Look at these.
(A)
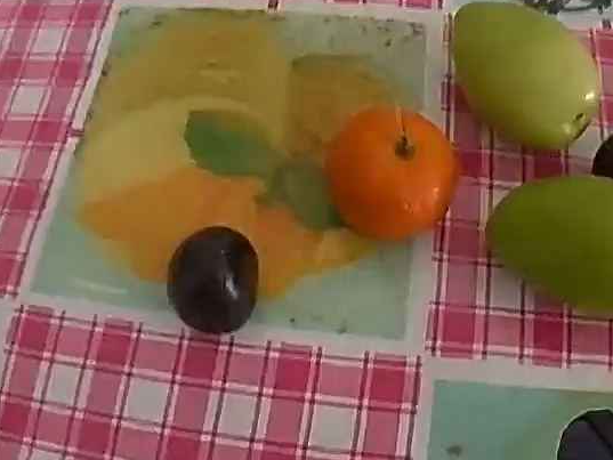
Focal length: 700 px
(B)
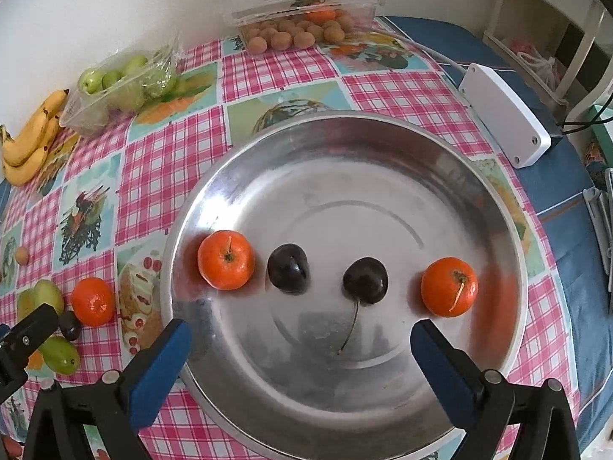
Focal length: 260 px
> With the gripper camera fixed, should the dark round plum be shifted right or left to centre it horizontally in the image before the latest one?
right
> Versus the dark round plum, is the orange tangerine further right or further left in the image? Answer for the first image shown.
right
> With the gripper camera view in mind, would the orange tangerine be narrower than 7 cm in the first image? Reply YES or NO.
YES
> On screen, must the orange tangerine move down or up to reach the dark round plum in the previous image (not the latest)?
down
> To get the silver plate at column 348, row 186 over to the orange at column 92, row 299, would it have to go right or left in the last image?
left
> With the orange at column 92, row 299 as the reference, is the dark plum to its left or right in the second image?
right
